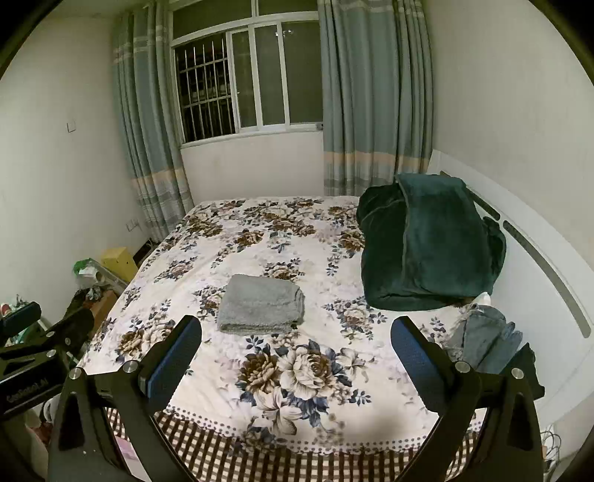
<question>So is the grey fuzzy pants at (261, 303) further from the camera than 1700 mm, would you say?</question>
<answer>no</answer>
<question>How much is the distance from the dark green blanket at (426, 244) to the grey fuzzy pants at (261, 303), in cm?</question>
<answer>65.5 cm</answer>
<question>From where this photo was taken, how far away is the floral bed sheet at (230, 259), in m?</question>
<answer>1.136 m</answer>
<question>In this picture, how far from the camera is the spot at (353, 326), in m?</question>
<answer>0.774 m</answer>
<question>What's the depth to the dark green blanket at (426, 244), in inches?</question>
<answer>30.1 in</answer>
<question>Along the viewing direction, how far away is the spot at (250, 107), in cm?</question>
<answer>166.9 cm</answer>
